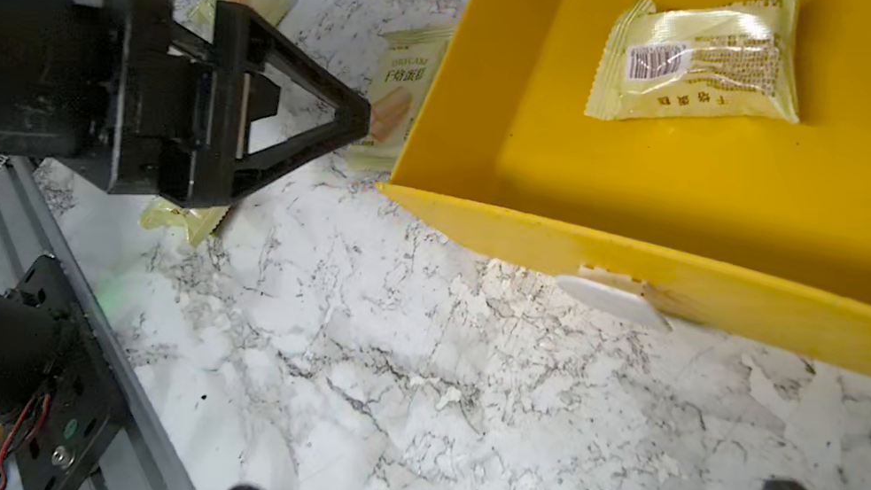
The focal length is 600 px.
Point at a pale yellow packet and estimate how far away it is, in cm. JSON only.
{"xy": [690, 62], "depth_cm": 23.7}
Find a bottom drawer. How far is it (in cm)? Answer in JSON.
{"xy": [797, 236], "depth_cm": 21.7}
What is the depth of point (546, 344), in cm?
24.7
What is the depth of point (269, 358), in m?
0.32
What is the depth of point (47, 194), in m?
0.54
